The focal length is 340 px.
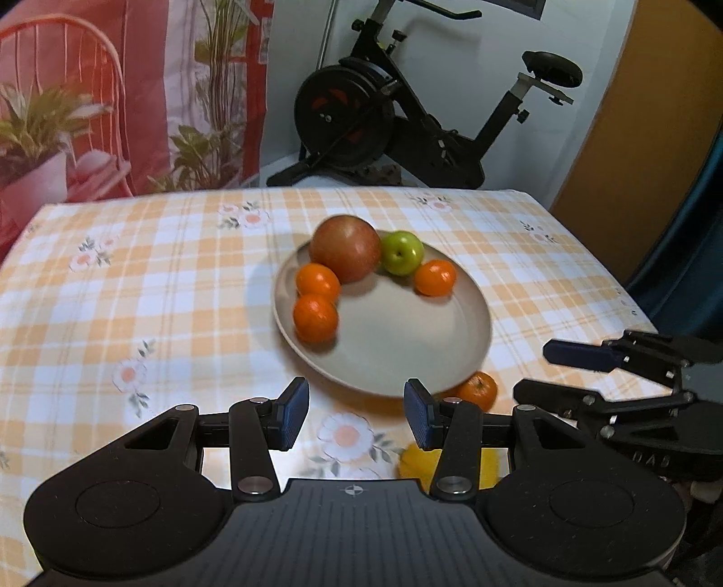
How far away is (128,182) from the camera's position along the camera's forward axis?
54.4cm

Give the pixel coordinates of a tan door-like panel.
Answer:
(633, 149)

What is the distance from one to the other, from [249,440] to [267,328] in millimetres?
208

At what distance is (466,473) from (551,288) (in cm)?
40.6

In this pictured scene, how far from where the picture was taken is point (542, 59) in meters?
0.676

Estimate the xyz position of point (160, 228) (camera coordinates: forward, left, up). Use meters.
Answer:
(0.345, 0.229, 0.092)

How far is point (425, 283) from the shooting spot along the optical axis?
0.319 meters

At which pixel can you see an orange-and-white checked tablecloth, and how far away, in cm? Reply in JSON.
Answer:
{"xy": [136, 294], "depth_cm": 27.6}

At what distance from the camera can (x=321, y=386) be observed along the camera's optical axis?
25.3 centimetres

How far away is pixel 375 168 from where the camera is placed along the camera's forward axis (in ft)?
4.724

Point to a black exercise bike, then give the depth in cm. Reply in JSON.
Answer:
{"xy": [407, 122], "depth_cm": 112.5}

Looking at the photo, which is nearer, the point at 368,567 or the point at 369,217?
the point at 368,567

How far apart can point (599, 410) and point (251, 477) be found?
0.520 ft

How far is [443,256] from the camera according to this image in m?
0.347

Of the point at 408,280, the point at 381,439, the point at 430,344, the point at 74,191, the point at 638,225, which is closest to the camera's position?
the point at 381,439

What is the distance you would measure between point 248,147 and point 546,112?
3.736 ft

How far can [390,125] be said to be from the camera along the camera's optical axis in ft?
3.796

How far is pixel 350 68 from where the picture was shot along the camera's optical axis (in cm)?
106.8

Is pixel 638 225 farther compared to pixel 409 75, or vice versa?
pixel 409 75

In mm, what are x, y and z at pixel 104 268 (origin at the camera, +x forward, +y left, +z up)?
(288, 267, 40)
